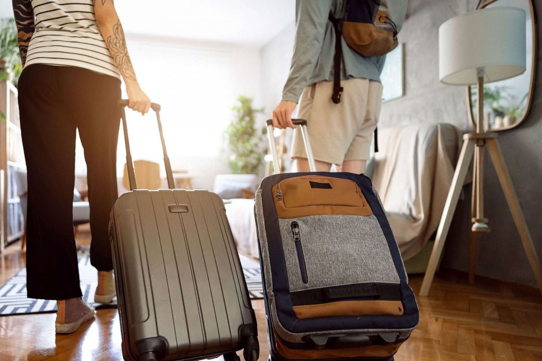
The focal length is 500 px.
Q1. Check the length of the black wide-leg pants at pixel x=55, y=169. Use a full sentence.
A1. The actual length of the black wide-leg pants at pixel x=55, y=169 is close to 0.83 meters.

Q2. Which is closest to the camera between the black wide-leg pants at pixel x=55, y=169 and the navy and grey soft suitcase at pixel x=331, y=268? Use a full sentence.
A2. Measured from the camera, the closer of the black wide-leg pants at pixel x=55, y=169 and the navy and grey soft suitcase at pixel x=331, y=268 is the navy and grey soft suitcase.

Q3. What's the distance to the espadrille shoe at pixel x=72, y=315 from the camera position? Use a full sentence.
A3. The scene depth at the espadrille shoe at pixel x=72, y=315 is 1.90 meters.

